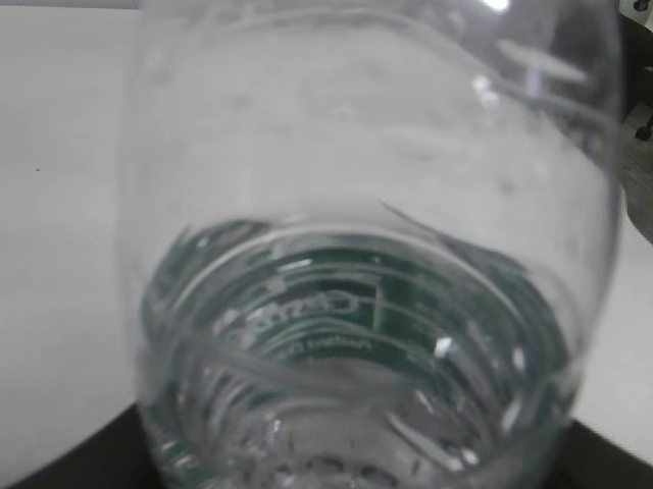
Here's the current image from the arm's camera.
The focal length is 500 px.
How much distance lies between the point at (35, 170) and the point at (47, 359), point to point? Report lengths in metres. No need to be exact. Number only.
0.11
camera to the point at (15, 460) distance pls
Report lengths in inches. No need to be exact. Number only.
6
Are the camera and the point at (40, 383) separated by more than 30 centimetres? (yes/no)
No.
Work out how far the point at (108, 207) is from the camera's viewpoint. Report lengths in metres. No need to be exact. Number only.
0.23
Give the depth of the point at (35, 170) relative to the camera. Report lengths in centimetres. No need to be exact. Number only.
24
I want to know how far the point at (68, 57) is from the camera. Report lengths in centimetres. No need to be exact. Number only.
34
